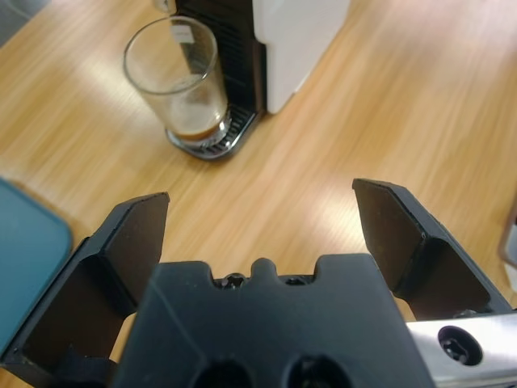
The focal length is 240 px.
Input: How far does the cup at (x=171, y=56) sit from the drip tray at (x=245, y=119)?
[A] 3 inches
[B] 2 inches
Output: A
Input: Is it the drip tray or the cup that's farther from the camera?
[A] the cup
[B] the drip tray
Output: B
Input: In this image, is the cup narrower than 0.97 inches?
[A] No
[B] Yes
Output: A
